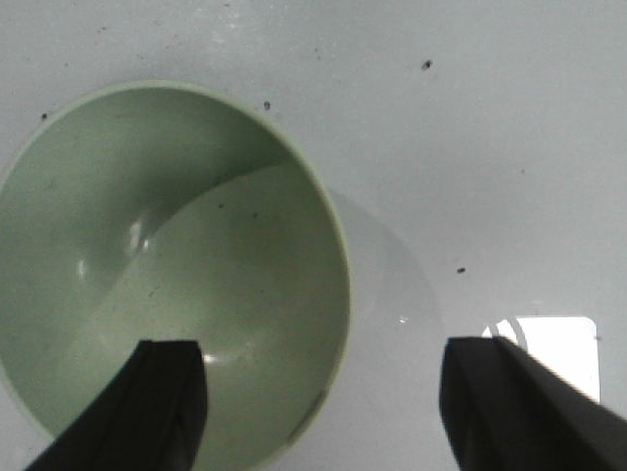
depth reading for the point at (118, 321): 24.5 cm
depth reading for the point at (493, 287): 21.8 cm
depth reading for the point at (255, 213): 23.0 cm
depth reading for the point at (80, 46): 24.6 cm
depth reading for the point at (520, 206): 21.5 cm
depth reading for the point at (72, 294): 22.7 cm
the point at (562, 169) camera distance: 21.1 cm
